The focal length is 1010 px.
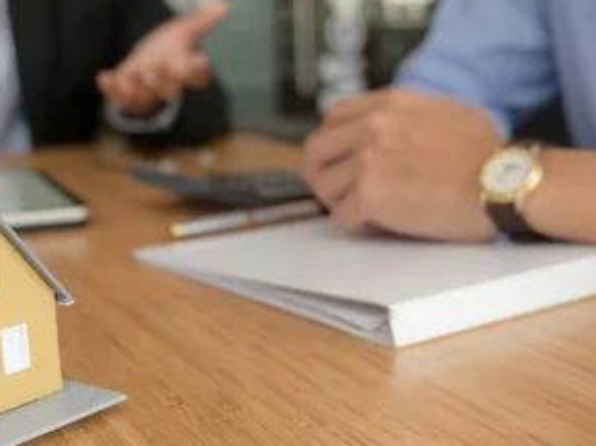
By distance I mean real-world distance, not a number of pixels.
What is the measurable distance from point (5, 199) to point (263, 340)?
16.6 inches

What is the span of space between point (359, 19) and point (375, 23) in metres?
0.10

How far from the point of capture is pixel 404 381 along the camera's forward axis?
1.57 ft

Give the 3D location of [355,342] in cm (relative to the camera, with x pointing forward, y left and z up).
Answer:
(53, -3, -6)

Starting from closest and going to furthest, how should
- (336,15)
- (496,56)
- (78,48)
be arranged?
(496,56) < (78,48) < (336,15)

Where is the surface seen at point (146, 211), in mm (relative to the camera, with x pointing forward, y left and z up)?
(904, 137, 10)

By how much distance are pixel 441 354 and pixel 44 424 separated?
0.21m

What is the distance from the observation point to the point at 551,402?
1.49 feet

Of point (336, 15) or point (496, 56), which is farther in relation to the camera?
point (336, 15)

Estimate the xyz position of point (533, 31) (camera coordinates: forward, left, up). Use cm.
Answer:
(112, -26, 21)

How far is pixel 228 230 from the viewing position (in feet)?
2.61

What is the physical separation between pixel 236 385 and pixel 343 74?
2961 mm

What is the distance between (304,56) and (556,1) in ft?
8.19

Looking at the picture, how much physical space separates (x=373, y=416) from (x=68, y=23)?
1239mm

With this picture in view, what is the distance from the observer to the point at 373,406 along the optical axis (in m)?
0.45

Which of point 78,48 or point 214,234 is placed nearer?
point 214,234

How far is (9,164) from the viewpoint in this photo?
1.24m

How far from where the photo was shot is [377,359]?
1.67ft

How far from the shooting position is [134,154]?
1.31 m

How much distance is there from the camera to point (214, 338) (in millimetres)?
549

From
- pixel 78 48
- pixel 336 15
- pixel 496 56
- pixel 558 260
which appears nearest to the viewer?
pixel 558 260

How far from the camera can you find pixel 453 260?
2.09 ft

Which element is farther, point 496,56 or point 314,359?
point 496,56
